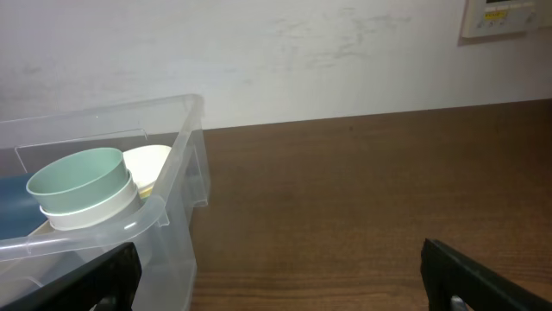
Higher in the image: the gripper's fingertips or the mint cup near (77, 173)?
the mint cup near (77, 173)
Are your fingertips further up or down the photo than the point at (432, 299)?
up
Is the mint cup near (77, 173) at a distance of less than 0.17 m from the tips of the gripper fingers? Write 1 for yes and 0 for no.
0
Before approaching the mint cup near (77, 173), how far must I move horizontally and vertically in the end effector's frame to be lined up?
left 0.197 m / down 0.061 m
